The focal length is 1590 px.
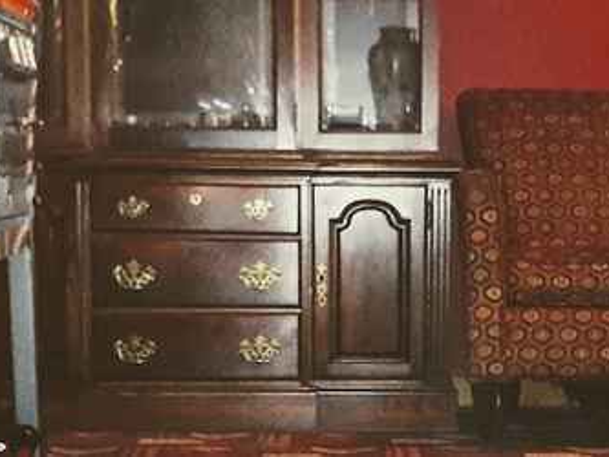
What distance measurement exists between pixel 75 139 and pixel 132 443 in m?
0.76

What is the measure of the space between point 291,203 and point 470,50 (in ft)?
3.44

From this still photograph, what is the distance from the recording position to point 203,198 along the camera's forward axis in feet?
12.4

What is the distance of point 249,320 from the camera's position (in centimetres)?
381

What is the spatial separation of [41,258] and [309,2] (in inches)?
35.9

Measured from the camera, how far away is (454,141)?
15.0ft

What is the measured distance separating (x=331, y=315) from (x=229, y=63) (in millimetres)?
687

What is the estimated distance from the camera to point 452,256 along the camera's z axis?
4.20 m

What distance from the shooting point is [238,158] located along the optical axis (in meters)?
3.77

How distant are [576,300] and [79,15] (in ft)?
4.48

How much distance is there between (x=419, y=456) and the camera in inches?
141

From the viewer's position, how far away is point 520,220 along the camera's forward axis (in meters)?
4.22

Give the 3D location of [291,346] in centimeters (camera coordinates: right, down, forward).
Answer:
(-3, 28, 382)

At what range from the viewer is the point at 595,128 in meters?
4.24

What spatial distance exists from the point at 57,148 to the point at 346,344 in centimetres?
85

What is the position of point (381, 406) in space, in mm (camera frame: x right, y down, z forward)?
(182, 426, 3828)

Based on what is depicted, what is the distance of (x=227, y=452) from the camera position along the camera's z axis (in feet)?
11.7

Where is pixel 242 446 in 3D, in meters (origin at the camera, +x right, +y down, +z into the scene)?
(-0.14, 0.50, 3.63)
